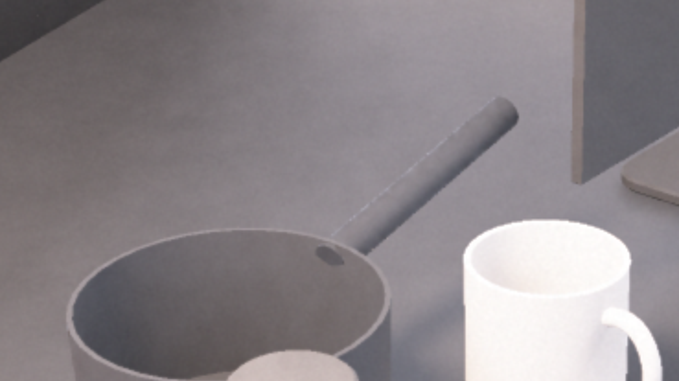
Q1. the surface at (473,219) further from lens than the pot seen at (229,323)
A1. Yep.

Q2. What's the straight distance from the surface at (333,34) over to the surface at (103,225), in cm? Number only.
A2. 38.2

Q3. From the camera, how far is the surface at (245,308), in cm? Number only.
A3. 110.6

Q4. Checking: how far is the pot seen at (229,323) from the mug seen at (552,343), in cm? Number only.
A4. 20.8

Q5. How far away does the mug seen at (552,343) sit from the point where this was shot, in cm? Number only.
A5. 99.9

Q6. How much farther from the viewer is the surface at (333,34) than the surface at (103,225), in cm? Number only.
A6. 31.2

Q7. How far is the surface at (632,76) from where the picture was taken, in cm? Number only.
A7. 115.3

